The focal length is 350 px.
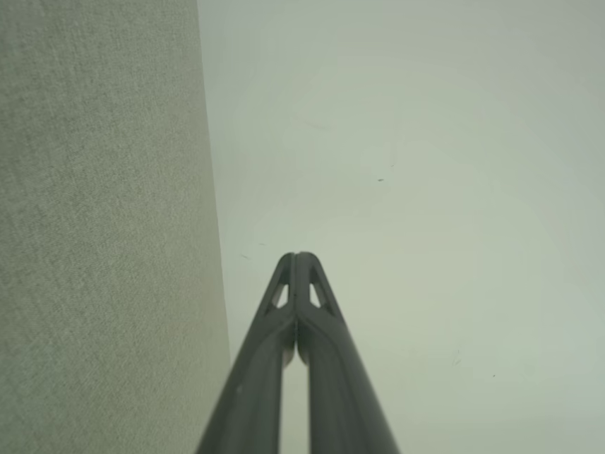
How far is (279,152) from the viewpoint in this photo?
0.564m

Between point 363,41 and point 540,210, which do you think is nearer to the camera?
point 363,41

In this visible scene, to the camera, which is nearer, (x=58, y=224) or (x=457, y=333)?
(x=58, y=224)

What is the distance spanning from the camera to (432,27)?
46.4cm

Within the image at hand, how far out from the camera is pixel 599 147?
522mm

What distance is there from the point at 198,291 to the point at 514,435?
0.969 metres

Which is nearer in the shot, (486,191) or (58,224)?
(58,224)

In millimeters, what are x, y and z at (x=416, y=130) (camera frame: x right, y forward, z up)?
(173, 531, 147)

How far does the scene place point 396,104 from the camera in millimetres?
515

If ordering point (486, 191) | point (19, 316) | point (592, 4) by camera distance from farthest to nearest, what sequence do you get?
1. point (486, 191)
2. point (592, 4)
3. point (19, 316)

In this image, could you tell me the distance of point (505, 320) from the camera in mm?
691

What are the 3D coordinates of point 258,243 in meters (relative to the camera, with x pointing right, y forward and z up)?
(-0.086, 0.658, -0.033)

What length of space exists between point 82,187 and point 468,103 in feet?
1.698

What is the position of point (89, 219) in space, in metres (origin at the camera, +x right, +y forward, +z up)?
(-0.103, 0.161, 0.003)

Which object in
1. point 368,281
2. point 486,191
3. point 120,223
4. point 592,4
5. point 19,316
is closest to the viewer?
point 19,316

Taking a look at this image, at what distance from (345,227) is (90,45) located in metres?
0.513

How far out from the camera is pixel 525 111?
50.4 centimetres

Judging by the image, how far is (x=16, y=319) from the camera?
0.127 metres

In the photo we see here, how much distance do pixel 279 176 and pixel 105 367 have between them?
43.6cm

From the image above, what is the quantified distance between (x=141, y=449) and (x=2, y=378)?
154 millimetres

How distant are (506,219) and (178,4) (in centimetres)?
57.6

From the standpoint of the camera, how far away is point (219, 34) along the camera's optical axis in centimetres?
48.0

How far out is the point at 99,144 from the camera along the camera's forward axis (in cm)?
16.2
